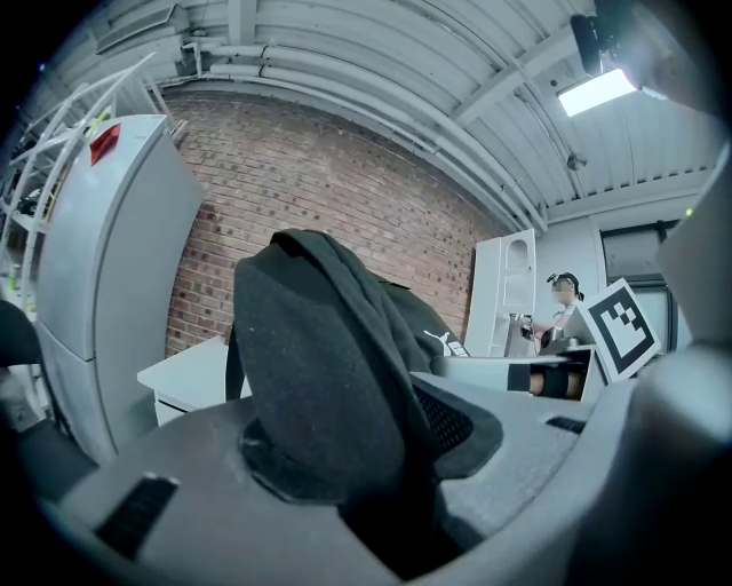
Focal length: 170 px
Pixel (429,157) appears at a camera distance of 1.31 metres.
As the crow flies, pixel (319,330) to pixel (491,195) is 2.17 metres.
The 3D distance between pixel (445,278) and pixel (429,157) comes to 1.14 metres.
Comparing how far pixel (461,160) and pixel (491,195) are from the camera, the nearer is pixel (461,160).
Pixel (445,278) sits 1.35 metres from the camera.
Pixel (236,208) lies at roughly 0.81 metres from the camera.
